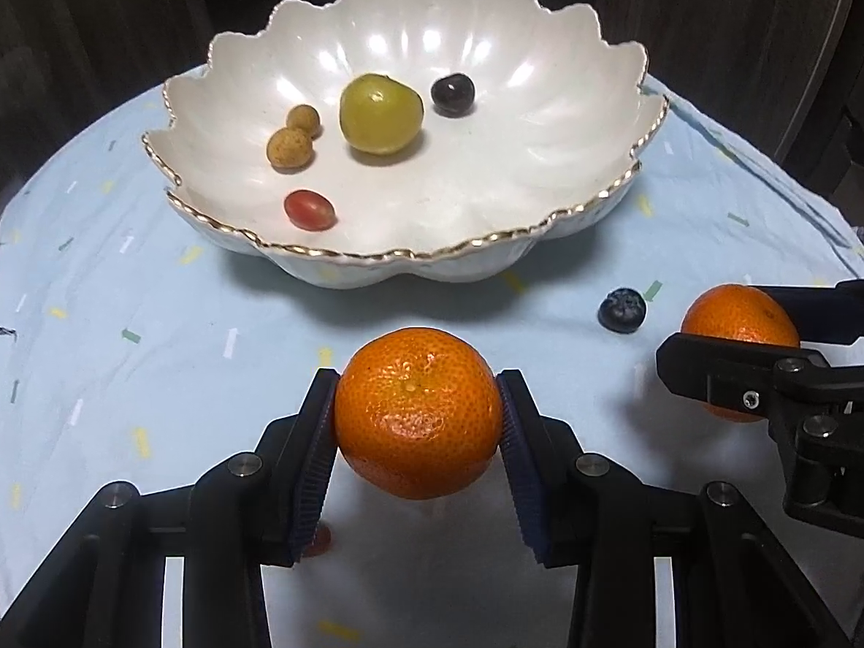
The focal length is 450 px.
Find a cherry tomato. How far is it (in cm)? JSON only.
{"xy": [310, 210], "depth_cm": 22.0}
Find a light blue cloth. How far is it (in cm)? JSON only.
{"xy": [131, 326], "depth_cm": 20.4}
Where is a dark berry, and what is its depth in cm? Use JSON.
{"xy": [453, 93], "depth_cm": 26.9}
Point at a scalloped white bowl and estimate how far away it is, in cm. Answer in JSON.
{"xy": [570, 223], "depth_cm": 16.6}
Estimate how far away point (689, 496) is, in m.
0.07
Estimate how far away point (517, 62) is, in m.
0.29
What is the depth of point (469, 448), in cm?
9.6
